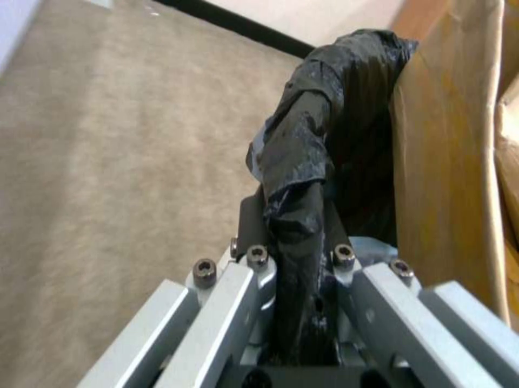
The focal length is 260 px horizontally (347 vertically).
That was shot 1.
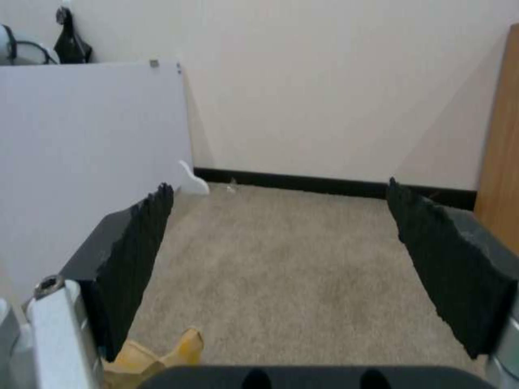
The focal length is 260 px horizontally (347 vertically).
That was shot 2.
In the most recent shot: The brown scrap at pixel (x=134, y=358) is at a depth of 0.426 m.
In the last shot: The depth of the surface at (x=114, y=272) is 0.077 m.
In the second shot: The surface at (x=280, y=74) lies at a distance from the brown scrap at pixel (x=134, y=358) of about 0.819 m.
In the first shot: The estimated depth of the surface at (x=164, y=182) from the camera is 0.517 m.
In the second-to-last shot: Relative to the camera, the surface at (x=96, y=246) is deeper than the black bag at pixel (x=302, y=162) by 0.307 m.
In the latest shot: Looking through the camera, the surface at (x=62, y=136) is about 0.664 m away.
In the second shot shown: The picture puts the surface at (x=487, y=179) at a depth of 0.802 m.
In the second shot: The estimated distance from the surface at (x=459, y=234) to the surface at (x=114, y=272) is 0.107 m.
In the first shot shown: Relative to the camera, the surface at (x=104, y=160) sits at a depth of 0.490 m.
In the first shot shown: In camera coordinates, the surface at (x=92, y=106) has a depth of 0.539 m.
